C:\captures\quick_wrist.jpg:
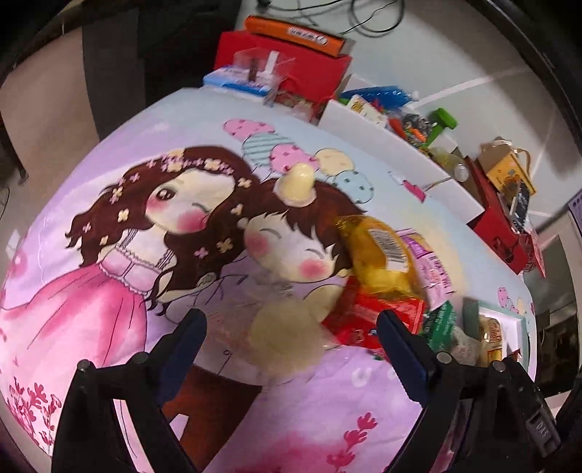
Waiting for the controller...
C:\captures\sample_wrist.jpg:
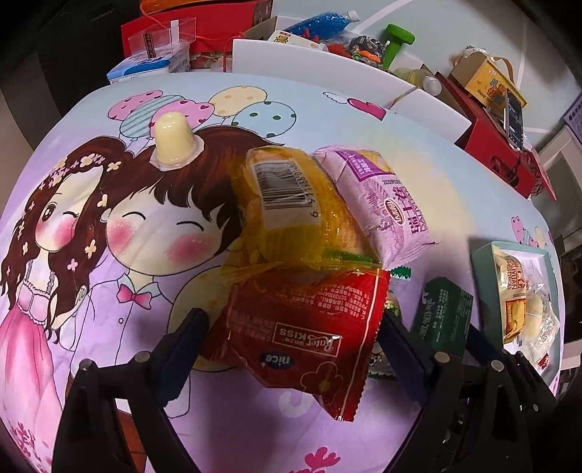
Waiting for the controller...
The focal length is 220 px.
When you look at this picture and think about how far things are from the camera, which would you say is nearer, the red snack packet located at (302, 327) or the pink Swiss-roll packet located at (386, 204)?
The red snack packet.
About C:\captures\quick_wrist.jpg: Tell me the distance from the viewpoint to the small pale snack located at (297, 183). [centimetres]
Approx. 22.8 cm.
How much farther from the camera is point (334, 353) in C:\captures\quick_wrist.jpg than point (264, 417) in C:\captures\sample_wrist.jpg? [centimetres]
7.6 cm.
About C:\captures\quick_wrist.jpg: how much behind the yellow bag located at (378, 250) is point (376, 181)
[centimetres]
Approx. 12.8 cm.
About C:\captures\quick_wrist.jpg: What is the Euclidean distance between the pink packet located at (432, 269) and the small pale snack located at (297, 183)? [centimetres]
Approx. 17.7 cm.
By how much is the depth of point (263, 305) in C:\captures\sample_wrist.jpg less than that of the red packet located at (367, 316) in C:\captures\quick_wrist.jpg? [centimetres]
7.3 cm.
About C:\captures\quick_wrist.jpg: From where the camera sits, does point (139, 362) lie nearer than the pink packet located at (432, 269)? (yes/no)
Yes.
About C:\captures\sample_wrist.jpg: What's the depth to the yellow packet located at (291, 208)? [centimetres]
Approx. 8.8 cm.
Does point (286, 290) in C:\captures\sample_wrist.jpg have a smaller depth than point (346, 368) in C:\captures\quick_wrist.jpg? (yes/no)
Yes.
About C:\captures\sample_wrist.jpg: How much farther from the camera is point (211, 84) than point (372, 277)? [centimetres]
Approx. 9.8 cm.
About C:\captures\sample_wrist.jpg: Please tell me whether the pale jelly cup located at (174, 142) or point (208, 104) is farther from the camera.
Point (208, 104).
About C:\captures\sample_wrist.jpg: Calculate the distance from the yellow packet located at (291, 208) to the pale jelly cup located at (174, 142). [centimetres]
Approx. 12.1 cm.
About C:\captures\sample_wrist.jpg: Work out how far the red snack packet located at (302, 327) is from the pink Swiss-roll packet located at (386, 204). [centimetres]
Approx. 9.2 cm.
